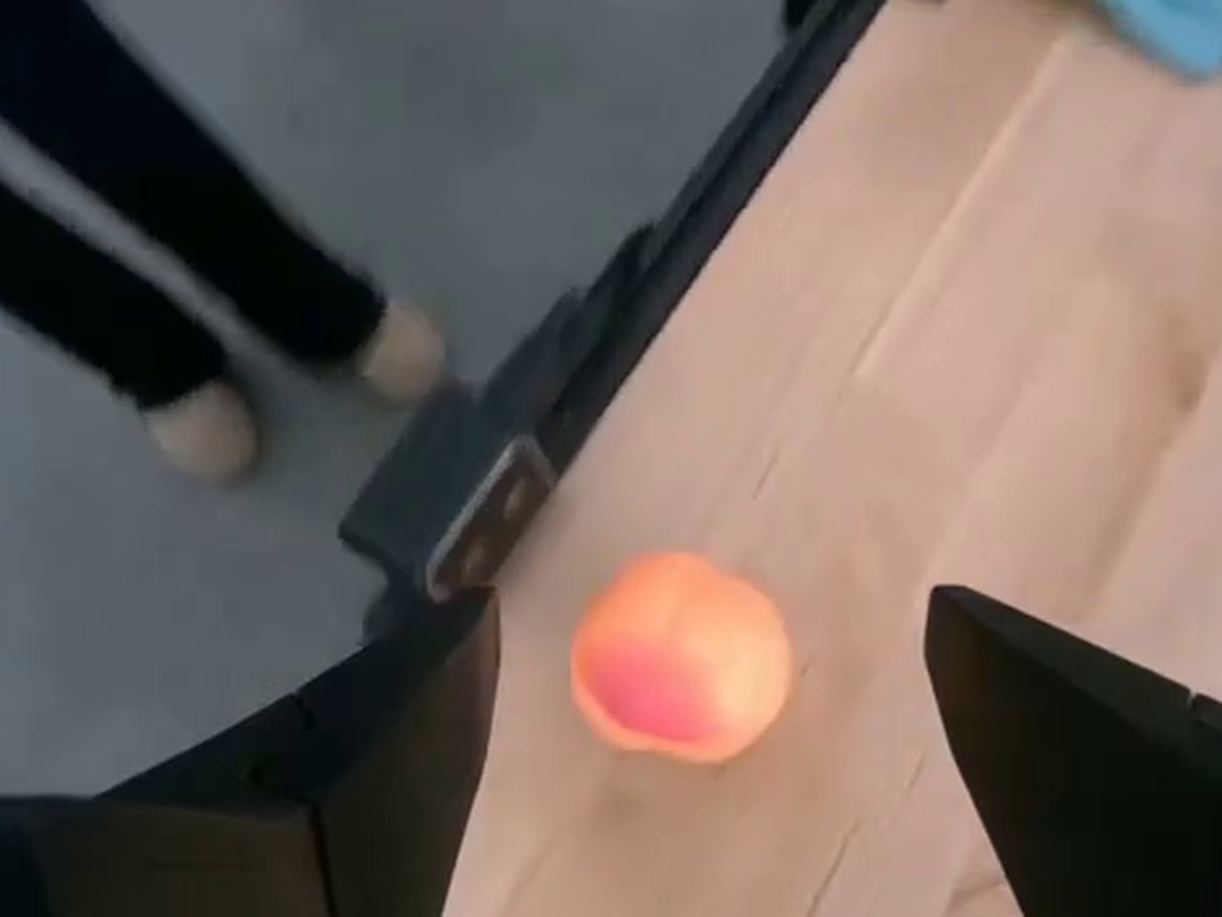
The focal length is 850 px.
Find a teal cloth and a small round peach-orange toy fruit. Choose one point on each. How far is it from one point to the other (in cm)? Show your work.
Teal cloth: at (1202, 42), depth ≈ 28.0 cm
Small round peach-orange toy fruit: at (681, 642), depth ≈ 19.1 cm
Gap across the image ≈ 25.5 cm
Depth gap = 28.0 − 19.1 = 8.9 cm
Total distance = √(gap across the image² + depth gap²) = √(25.5² + 8.9²) = 27.0 cm
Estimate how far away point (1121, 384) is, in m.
0.25
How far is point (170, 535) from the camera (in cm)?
104.8
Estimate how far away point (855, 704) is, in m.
0.23
